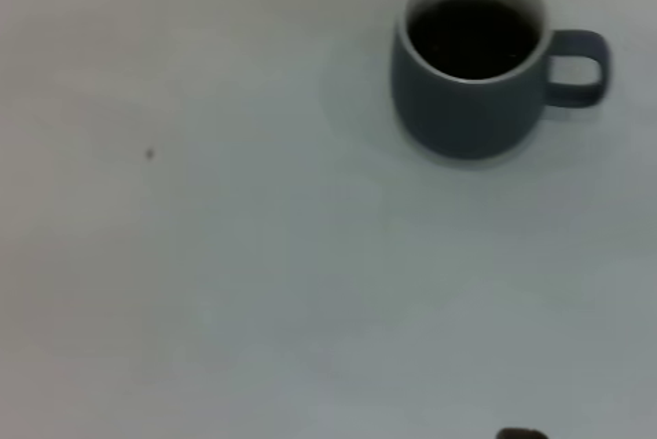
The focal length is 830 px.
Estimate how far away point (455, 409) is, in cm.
45.8
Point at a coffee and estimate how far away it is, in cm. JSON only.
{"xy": [470, 37], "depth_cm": 49.5}
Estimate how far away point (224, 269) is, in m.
0.482
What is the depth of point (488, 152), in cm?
49.7
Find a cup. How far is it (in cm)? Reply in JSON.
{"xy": [465, 120], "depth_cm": 46.6}
